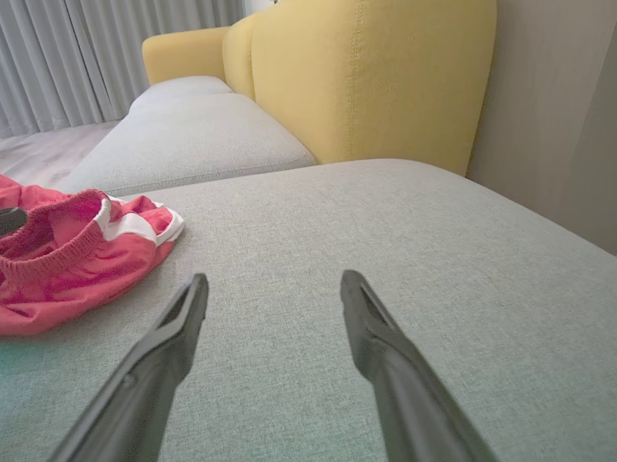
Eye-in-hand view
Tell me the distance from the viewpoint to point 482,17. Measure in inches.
It's about 24.9 inches away.

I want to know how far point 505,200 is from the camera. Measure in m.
The camera is 0.416 metres from point 505,200.

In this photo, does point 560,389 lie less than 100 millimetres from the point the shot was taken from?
nope

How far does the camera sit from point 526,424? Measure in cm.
It's about 17.8 centimetres away.

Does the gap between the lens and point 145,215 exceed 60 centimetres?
nope

